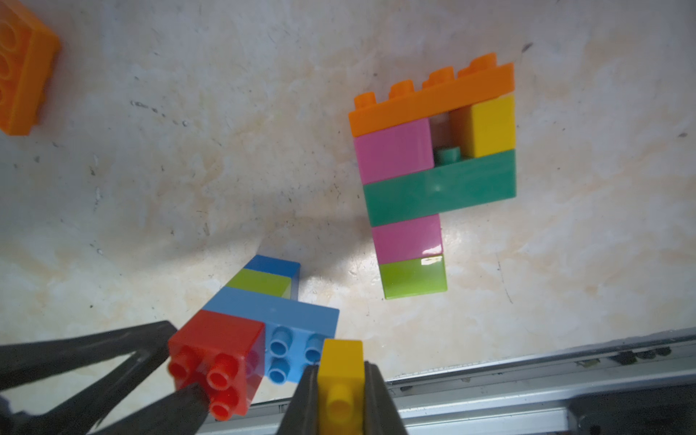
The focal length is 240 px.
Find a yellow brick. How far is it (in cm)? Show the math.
Pixel: (342, 366)
Opposite edges: (318, 386), (364, 386)
Apparent size = 364 - 318 = 46 px
Real size ≈ 1.5 cm
Distance = focal length * real size / apparent size = 240 * 1.5 / 46 = 7.8 cm
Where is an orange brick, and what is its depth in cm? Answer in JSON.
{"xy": [482, 82], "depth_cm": 9.0}
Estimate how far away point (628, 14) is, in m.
0.10
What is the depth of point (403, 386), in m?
0.20
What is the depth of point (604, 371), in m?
0.16
